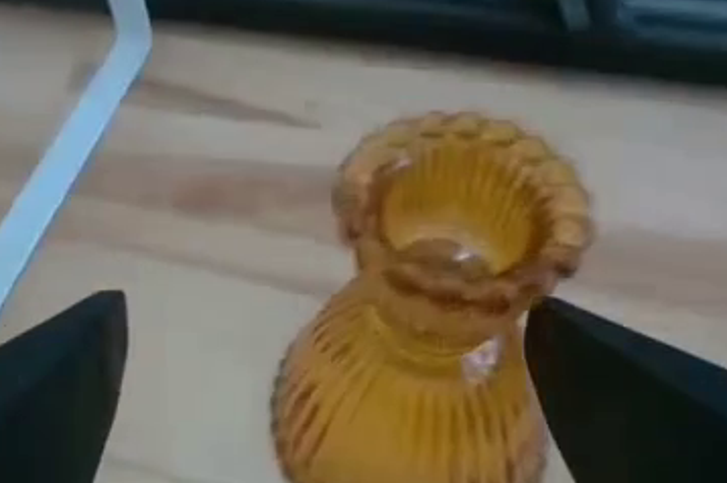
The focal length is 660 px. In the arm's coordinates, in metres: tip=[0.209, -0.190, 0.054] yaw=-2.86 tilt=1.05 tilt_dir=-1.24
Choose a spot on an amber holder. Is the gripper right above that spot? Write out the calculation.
Amber holder: pixel (433, 337)
Going straight down, the gripper lands at: (334, 420)
Offset right in the image ≈ 0.017 m
Offset up in the image ≈ -0.003 m
Image right, in the arm's axes = (cos(yaw), sin(yaw)) = (cos(-2.86), sin(-2.86)) = (-0.961, -0.278)
Image up, in the arm's axes = (-sin(yaw), cos(yaw)) = (0.278, -0.961)
Move = offset right × image right + offset up × image up = 0.017 × (-0.961, -0.278) + (-0.003) × (0.278, -0.961) = (-0.017, -0.002) m
New position = tip + move = (0.209, -0.190) + (-0.017, -0.002) = (0.192, -0.192) m
Length of the move = √((-0.017)² + (-0.002)²) = 0.017 m
Lined up (within 0.02 m)? 0.017 < 0.02, so yes
